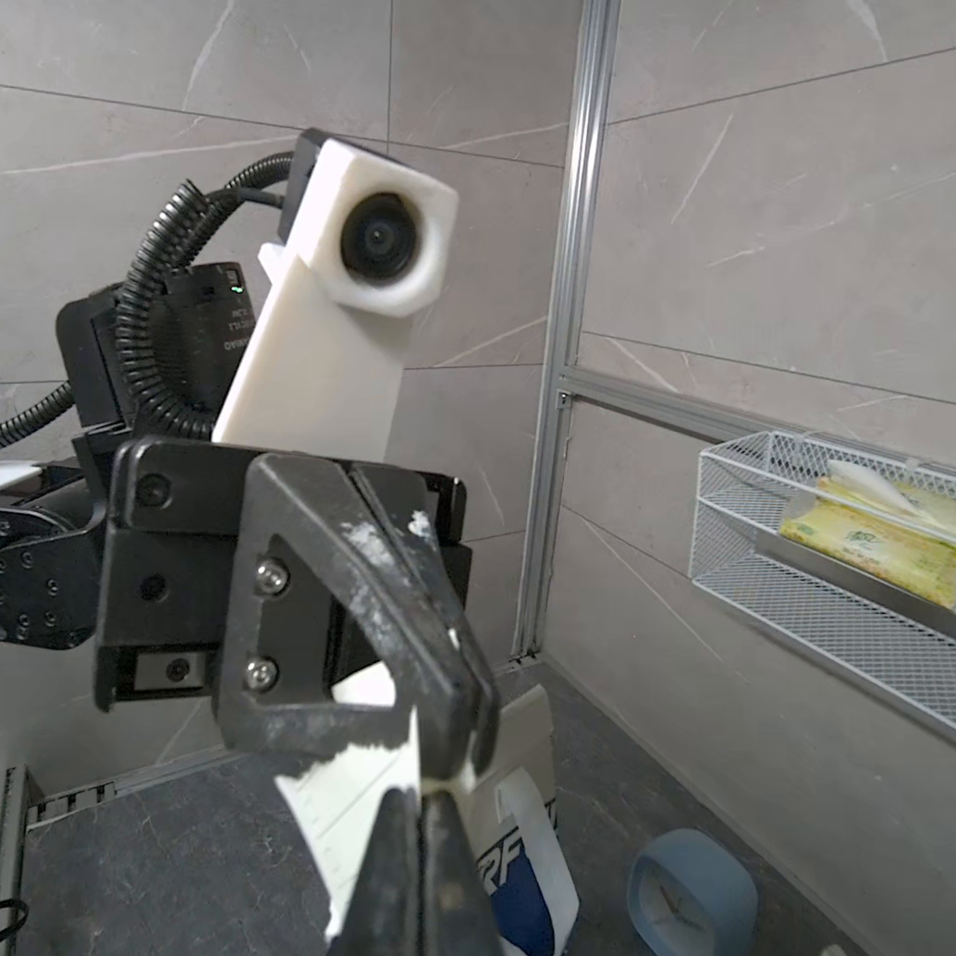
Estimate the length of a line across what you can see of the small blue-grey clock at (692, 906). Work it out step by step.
Physical size ≈ 11.0 cm
Opposite edges: (650, 949), (738, 860)
Size in pixels = √((738 − 650)² + (949 − 860)²) = 125 px
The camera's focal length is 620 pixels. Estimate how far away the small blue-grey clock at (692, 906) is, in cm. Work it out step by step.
Depth = focal length × physical size ÷ size in pixels = 620 × 11.0 ÷ 125 = 54.6 cm
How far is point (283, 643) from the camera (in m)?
0.136
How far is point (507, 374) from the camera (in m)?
0.898
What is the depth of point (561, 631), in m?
0.999
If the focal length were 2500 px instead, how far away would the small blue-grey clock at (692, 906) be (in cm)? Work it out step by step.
Depth = focal length × physical size ÷ size in pixels = 2500 × 11.0 ÷ 125 = 220.0 cm
